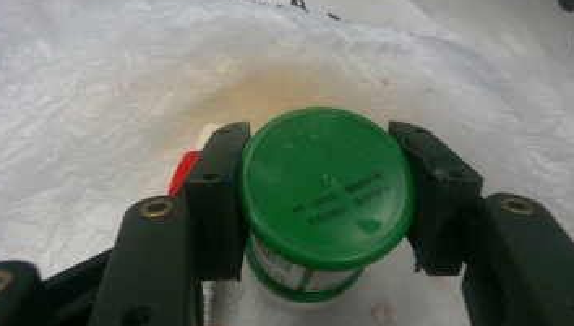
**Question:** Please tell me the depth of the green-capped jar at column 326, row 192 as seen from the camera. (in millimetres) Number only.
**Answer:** 77

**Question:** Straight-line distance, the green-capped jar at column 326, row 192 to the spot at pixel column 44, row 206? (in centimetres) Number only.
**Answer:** 11.2

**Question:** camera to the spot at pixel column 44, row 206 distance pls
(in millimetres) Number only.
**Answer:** 131

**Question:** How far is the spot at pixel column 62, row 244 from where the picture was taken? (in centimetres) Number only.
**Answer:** 12.2

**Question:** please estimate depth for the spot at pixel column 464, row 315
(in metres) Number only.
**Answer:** 0.118

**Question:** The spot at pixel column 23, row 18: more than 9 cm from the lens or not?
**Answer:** yes

